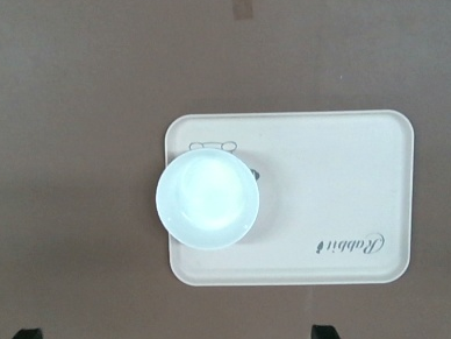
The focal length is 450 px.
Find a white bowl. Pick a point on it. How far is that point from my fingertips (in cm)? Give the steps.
Where the fingertips would meet: at (179, 335), depth ≈ 16.4 cm
White bowl: at (208, 189), depth ≈ 55.5 cm
Forward = object depth - fingertip depth = 55.5 - 16.4 = 39.1 cm
Right of the fingertips ≈ 1.1 cm
Down from the fingertips ≈ -3.2 cm
Straight-line distance = √(forward² + right² + down²) = √(39.1² + 1.1² + (-3.2)²) = 39.2 cm
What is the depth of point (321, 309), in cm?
58.8
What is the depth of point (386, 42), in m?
0.541
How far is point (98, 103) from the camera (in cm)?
56.4
